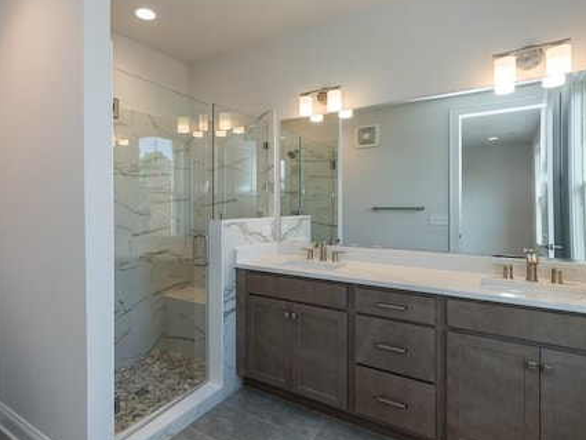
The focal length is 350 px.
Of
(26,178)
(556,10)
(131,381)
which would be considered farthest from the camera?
(131,381)

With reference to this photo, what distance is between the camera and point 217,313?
237cm

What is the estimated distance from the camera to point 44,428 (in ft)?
5.40

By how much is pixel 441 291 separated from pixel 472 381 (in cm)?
42

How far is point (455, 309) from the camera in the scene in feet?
5.79

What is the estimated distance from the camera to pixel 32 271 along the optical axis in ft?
5.54

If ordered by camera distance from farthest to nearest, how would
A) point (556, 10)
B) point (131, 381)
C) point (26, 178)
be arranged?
point (131, 381), point (556, 10), point (26, 178)

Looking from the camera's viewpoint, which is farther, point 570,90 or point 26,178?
point 570,90

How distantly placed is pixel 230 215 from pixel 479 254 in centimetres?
168

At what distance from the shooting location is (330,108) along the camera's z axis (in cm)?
261

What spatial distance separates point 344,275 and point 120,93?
197cm

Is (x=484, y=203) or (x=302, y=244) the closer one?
(x=484, y=203)

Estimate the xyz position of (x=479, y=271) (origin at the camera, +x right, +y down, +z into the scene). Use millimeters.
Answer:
(1105, 304, 2233)

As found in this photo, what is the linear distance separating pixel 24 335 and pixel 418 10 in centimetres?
308

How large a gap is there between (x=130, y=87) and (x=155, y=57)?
27.9 inches

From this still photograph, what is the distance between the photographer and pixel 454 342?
1.77 meters

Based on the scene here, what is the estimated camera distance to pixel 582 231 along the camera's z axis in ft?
6.61

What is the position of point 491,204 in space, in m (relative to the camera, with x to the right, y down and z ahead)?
(1.17, -0.10, 2.21)

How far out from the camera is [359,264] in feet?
8.31

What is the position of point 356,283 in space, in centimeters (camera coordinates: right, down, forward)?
(34, 35, 199)

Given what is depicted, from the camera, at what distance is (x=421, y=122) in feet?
7.84

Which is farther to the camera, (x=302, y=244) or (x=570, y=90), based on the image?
(x=302, y=244)

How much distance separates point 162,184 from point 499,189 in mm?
2321
